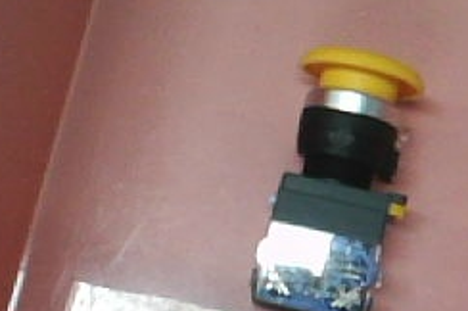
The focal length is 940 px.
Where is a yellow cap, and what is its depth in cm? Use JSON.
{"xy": [344, 70], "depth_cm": 27.2}
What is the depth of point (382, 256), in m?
0.298
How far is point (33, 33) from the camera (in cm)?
26.3
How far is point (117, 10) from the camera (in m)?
0.305
